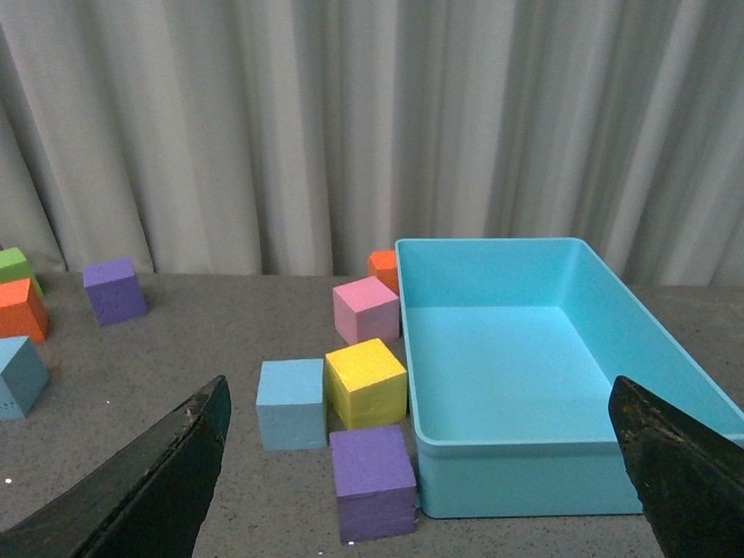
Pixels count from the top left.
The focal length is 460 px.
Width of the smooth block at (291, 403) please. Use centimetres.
Width-wise, the smooth block at (291, 403) comes in at 5.8 cm.
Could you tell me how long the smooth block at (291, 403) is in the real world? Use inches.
The span of the smooth block at (291, 403) along its longest direction is 3.2 in.
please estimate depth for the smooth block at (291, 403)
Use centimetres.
The smooth block at (291, 403) is at a depth of 40.6 cm.
